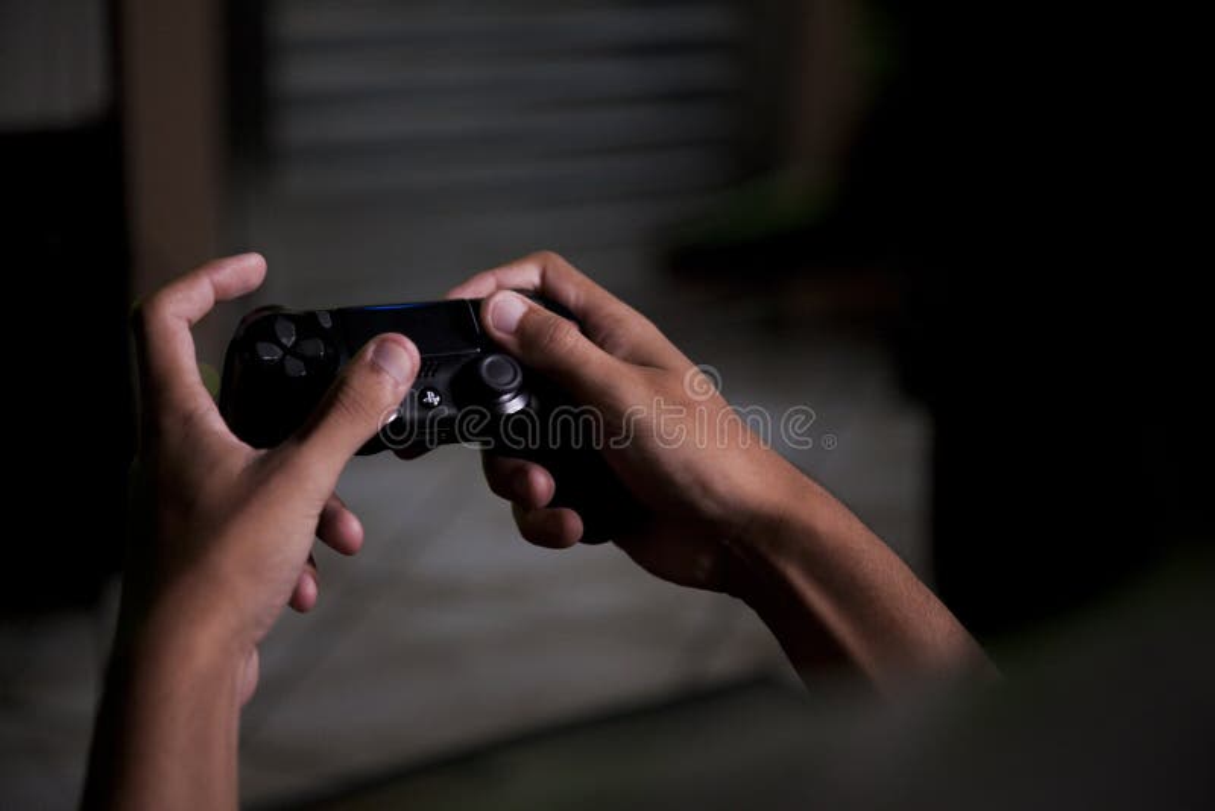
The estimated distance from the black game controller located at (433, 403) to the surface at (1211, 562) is 33 cm.
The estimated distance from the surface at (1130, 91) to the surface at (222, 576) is 44 cm.
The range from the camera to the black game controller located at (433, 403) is 63 cm.
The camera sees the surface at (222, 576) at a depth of 53 cm.
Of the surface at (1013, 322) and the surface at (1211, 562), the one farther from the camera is the surface at (1013, 322).
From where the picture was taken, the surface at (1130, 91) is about 78 cm away.
